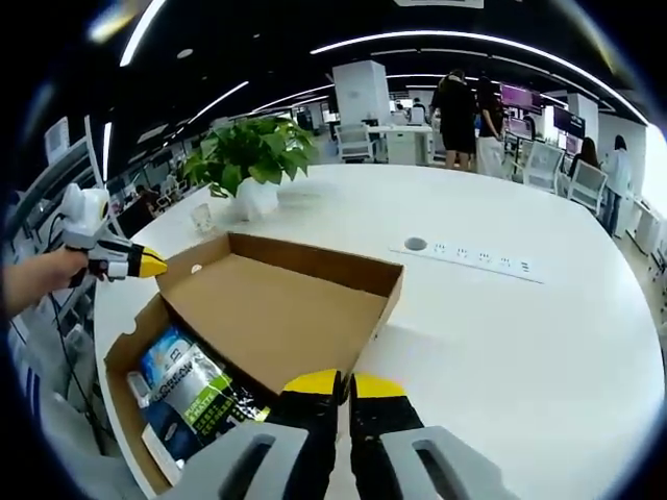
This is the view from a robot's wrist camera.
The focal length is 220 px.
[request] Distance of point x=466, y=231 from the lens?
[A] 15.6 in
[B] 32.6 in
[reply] [A] 15.6 in
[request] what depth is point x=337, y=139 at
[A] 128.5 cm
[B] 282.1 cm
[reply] [B] 282.1 cm
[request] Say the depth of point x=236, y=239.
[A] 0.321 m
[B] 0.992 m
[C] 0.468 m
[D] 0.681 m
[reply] [A] 0.321 m
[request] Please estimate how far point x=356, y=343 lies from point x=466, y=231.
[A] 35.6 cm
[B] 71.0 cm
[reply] [A] 35.6 cm
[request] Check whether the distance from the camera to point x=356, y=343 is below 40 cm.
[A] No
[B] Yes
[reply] [B] Yes
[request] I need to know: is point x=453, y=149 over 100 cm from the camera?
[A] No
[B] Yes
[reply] [B] Yes
